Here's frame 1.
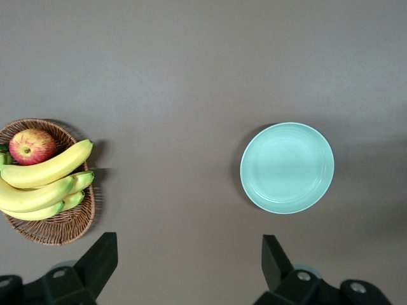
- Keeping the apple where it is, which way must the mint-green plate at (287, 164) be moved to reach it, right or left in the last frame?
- Left
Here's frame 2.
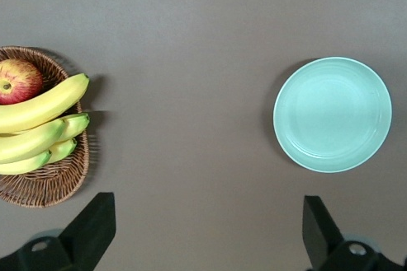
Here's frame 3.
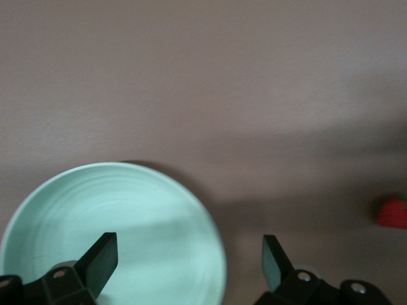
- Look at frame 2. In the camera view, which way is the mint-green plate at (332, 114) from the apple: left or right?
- Right
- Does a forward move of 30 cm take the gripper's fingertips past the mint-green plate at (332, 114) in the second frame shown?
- No
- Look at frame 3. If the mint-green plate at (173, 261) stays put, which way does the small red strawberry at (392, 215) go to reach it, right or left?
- Left
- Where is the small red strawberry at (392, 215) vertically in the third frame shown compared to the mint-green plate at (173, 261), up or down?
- Up
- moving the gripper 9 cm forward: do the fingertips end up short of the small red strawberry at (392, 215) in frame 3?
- No
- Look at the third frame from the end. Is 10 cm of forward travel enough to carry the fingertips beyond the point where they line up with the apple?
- No
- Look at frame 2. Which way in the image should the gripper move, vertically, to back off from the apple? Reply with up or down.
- Down
